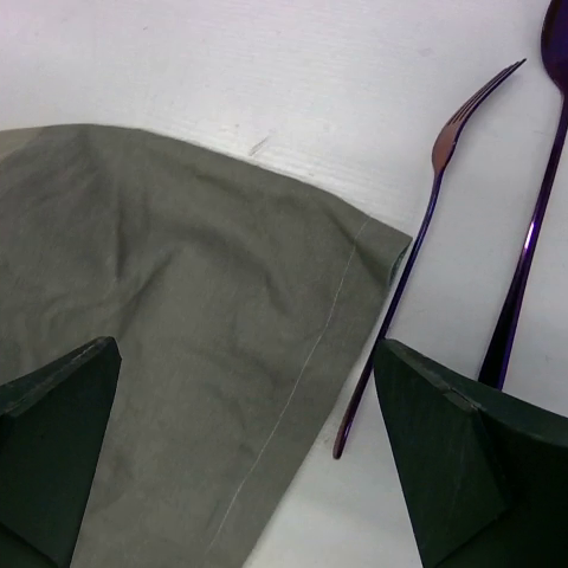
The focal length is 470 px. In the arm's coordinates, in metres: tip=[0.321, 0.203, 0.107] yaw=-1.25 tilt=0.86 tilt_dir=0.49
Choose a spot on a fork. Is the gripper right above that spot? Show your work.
Fork: pixel (443, 150)
Where the gripper would land: (285, 318)
Gap right in the image ≈ 0.080 m
Gap up in the image ≈ 0.085 m
Image right, in the arm's axes = (cos(yaw), sin(yaw)) = (cos(-1.25), sin(-1.25)) = (0.315, -0.949)
Image up, in the arm's axes = (-sin(yaw), cos(yaw)) = (0.949, 0.315)
Move = gap right × image right + gap up × image up = 0.080 × (0.315, -0.949) + 0.085 × (0.949, 0.315) = (0.106, -0.049) m
Goal = tip + move = (0.321, 0.203) + (0.106, -0.049) = (0.427, 0.154) m
Distance to move = √(0.106² + (-0.049)²) = 0.117 m
Lined up (within 0.02 m)? 0.117 ≥ 0.02, so no
